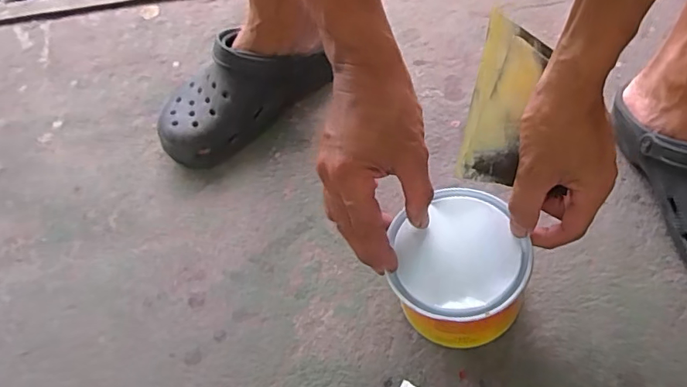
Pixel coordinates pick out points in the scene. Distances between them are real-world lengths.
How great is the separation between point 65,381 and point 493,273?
416 millimetres

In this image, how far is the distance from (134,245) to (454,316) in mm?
376

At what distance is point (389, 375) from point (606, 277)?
235 mm

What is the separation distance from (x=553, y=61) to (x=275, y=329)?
352 millimetres

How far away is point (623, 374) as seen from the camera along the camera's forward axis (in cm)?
40.1

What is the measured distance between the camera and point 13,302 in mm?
590

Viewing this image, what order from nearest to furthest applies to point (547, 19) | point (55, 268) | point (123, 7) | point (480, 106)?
point (480, 106) → point (55, 268) → point (547, 19) → point (123, 7)

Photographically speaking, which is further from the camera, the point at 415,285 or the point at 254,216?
the point at 254,216

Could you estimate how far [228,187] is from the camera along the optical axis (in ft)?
2.058

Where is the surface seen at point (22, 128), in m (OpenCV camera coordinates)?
(-0.395, -0.077, 0.742)

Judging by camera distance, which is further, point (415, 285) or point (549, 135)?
point (415, 285)

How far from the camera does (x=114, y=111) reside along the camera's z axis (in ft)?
2.422

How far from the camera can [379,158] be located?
372 millimetres

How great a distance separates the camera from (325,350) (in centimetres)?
48.3

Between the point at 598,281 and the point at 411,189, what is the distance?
22.3 cm

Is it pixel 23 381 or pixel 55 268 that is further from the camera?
pixel 55 268

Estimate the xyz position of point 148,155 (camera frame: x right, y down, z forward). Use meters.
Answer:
(-0.226, -0.042, 0.676)

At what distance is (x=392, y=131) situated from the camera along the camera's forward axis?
14.60 inches

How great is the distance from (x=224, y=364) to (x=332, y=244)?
0.156m

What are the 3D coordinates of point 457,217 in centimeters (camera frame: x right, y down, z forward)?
(10.1, 2.1, 42.8)

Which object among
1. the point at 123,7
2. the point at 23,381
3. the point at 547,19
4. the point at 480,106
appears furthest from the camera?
the point at 123,7

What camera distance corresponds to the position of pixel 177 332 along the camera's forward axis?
1.722 ft

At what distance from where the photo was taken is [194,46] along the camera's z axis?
79.0cm
